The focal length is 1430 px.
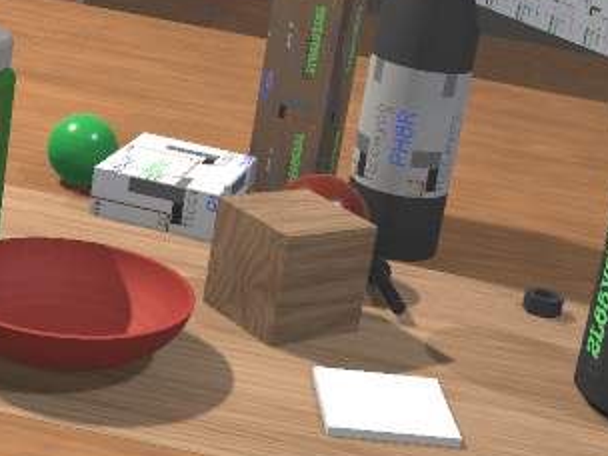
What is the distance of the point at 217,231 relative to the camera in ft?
2.369

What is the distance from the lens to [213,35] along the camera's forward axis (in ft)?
4.451

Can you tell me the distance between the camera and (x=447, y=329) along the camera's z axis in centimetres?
75.5

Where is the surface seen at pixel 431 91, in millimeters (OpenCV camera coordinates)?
(72, -78, 809)

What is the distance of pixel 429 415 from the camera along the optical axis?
0.645 meters

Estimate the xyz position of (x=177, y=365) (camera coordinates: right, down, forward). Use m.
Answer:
(-0.058, 0.062, 0.662)

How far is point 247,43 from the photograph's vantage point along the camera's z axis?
4.422 feet

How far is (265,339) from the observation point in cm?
69.9

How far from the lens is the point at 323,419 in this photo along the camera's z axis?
634 millimetres

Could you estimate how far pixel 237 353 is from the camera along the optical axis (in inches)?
26.96

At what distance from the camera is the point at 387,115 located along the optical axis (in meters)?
0.819

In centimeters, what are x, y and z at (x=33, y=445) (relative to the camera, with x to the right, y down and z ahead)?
(-10.6, 8.5, 57.3)
